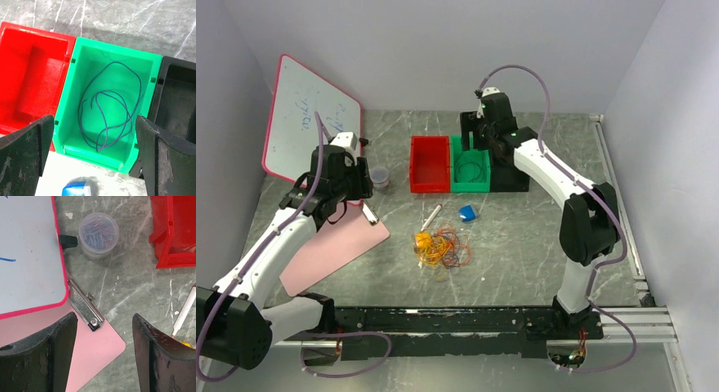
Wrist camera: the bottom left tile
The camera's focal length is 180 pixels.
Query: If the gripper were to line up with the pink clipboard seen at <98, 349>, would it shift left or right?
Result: Left
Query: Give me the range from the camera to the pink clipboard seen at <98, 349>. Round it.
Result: 0.30 meters
